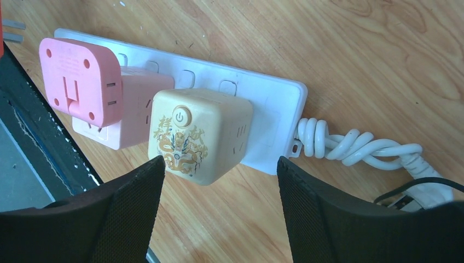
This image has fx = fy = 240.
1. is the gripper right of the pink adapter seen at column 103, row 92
Yes
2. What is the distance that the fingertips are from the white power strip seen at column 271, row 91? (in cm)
7.1
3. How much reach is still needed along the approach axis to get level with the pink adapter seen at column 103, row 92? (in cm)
3.7
